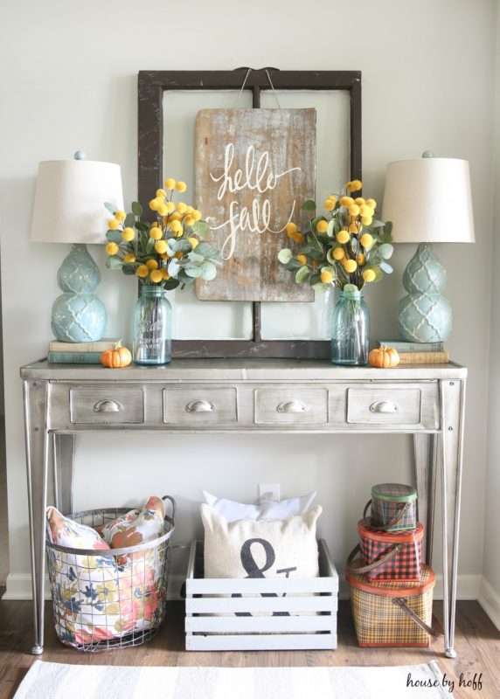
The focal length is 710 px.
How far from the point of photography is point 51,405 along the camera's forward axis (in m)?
2.36

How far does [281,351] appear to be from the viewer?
2686 millimetres

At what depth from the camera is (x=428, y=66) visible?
2.65 meters

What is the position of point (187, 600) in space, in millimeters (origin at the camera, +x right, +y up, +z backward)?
(-209, -841, -2393)

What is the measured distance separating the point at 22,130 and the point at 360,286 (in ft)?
4.51

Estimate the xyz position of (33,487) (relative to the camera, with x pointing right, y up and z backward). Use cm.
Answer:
(-72, -46, -239)

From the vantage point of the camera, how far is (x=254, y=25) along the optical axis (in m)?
2.63

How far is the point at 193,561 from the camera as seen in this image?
256 cm

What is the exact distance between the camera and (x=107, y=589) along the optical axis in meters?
2.38

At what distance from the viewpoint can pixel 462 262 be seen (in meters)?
2.71

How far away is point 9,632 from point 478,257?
2206 mm

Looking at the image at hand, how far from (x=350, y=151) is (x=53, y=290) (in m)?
1.23

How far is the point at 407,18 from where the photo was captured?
2637 millimetres

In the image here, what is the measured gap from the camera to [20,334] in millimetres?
2734

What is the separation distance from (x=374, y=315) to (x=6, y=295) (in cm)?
141

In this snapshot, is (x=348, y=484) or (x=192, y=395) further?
(x=348, y=484)

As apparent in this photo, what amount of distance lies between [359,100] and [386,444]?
4.27ft

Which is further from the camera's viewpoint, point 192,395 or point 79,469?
point 79,469

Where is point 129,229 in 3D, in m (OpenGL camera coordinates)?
(-0.40, 0.40, -2.37)

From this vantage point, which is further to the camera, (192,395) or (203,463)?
(203,463)

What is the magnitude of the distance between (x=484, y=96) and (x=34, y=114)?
1.67m
